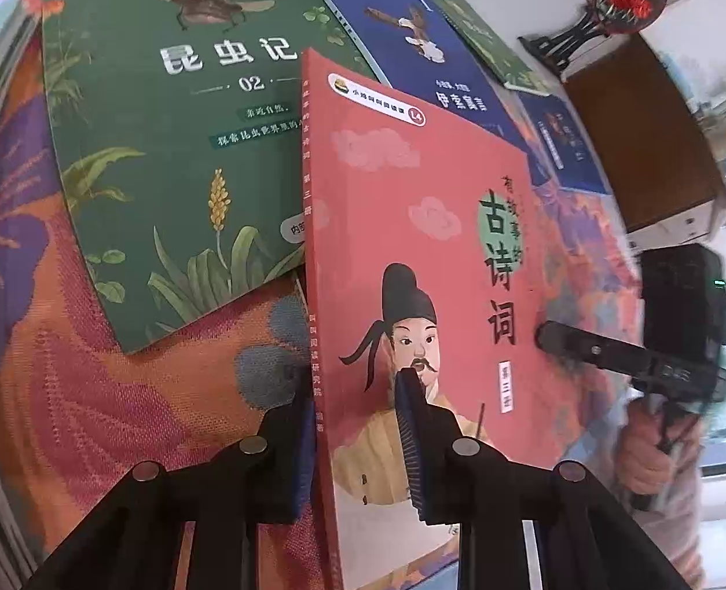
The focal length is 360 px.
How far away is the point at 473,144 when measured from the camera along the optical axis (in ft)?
0.606

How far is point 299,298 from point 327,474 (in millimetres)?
62

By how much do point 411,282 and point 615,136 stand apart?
686 mm

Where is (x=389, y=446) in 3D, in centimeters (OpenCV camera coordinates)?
(1.0, 5.6, 12.3)

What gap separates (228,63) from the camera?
120 millimetres

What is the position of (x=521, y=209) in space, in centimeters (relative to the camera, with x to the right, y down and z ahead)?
(10.3, -5.4, 20.9)

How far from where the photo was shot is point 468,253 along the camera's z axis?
0.167 metres

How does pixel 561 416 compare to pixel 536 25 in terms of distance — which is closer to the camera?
pixel 561 416

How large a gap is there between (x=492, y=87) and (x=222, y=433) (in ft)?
1.134

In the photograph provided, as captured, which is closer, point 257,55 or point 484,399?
point 257,55

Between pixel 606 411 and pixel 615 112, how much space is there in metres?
0.603

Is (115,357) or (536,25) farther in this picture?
(536,25)

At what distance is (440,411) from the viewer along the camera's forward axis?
0.313ft

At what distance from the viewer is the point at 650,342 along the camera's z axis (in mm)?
217

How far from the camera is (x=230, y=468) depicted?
0.069 metres

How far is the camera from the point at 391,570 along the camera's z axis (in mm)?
115

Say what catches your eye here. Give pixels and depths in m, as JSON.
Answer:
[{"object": "green insect book", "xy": [172, 133], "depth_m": 0.102}, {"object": "small blue book", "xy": [565, 145], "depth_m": 0.354}, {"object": "red book", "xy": [415, 226], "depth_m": 0.147}]

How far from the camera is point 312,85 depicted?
0.410 ft
